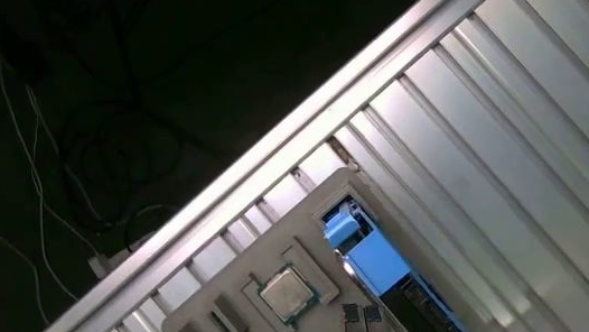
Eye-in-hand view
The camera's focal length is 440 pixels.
Verify: width of the processor chip > 64 mm? Answer yes or no. No
Tell me how far into the scene the processor chip sits, measured from the camera. In millimeters, please. 352 mm
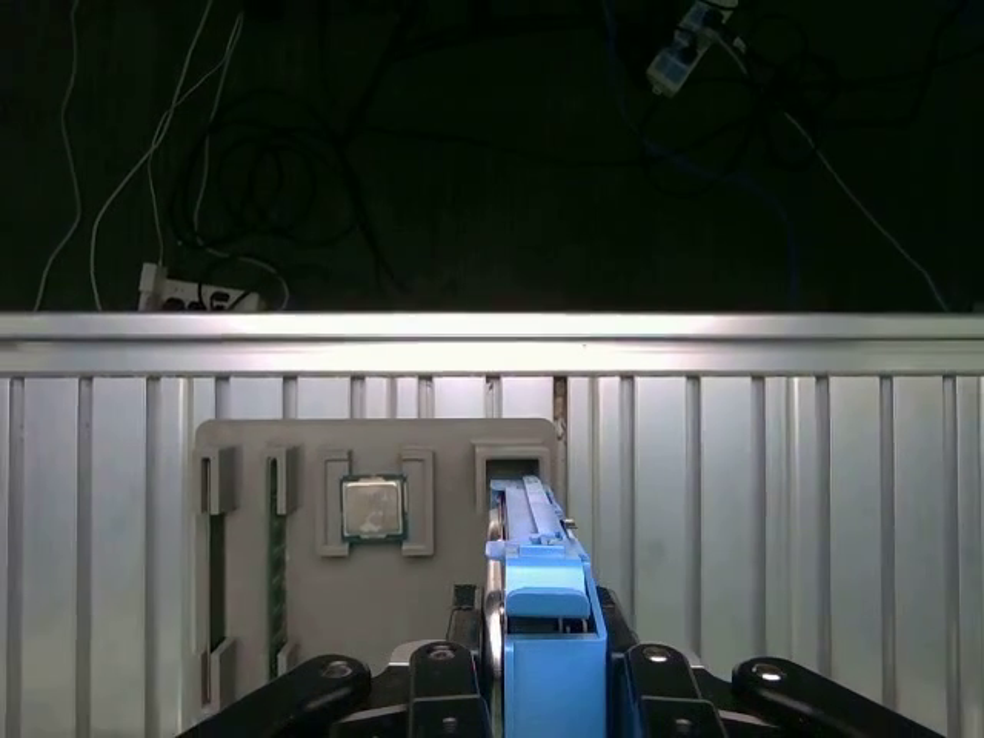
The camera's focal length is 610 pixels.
Tell me how far into the scene the processor chip sits, measured from the camera. In millimeters, please. 336 mm
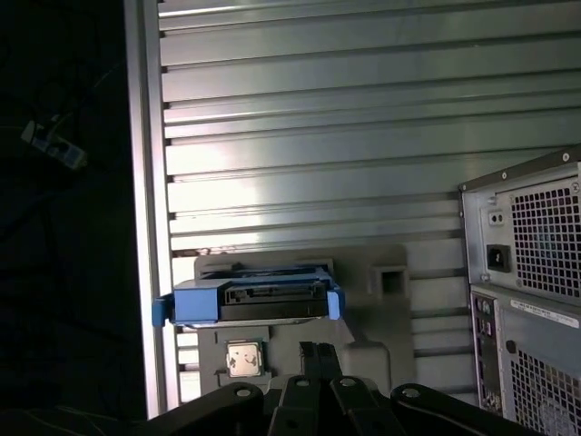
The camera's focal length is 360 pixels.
Tell me how far into the scene the processor chip sits, measured from the camera. In millimeters, please. 352 mm
